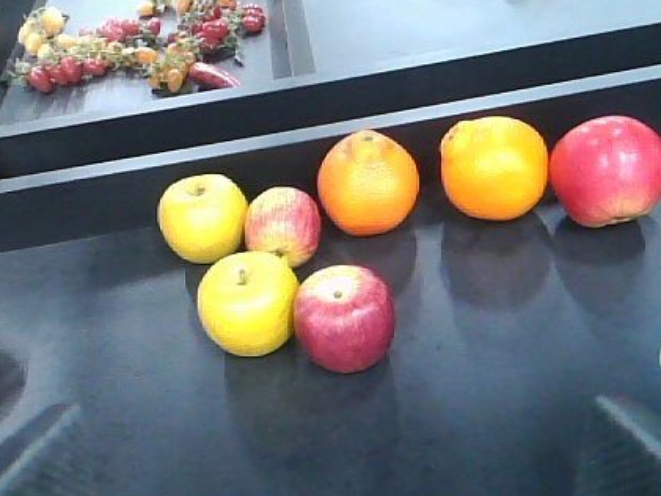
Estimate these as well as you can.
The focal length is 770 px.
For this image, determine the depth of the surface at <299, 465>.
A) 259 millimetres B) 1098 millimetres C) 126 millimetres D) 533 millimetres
D

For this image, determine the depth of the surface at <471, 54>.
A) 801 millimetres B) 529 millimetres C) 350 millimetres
A

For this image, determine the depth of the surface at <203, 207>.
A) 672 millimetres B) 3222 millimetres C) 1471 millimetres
A

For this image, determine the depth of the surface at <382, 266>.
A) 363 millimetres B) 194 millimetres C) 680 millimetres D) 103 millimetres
C

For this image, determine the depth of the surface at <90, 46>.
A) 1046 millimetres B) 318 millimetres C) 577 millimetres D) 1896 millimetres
A

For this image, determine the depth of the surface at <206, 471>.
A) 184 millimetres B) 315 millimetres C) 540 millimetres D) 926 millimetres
C

